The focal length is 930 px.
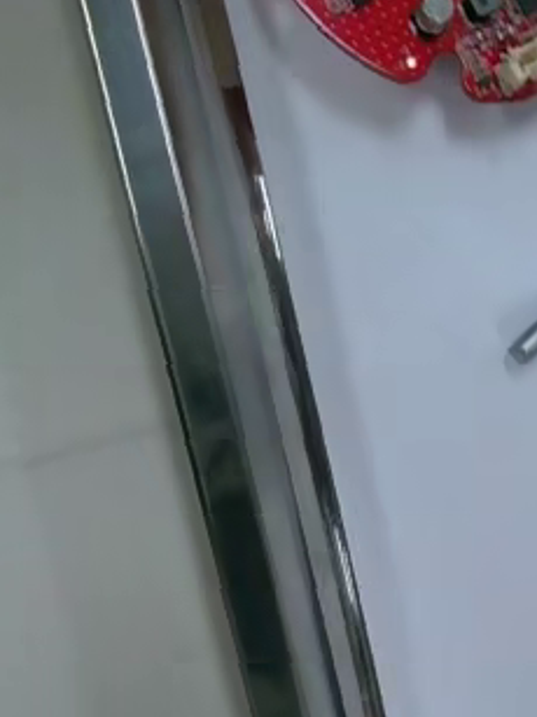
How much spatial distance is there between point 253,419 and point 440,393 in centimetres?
4.5

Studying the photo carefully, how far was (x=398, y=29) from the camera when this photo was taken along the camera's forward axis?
19.0cm

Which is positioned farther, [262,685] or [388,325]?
[388,325]

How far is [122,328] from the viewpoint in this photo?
0.21 meters

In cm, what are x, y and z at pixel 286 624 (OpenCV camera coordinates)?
(0.4, 5.3, 17.8)

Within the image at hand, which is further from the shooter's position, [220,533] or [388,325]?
[388,325]

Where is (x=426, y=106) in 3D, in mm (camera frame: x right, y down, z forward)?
(33, -52, 204)

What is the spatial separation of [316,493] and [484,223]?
6.8 centimetres

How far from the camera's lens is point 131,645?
0.692 ft

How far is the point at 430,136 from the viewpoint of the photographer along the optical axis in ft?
0.67

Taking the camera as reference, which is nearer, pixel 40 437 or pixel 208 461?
pixel 208 461

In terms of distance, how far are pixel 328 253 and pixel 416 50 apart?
43 millimetres

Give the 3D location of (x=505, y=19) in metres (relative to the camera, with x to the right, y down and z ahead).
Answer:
(0.046, -0.065, 0.191)

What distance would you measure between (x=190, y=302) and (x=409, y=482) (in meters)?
0.07

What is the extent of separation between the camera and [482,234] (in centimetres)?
20.3

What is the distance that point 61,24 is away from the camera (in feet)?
0.69

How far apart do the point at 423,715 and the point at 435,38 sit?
144mm

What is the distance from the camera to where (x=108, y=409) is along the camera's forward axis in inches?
8.29

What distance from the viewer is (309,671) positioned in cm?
18.6

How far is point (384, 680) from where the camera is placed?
0.672ft
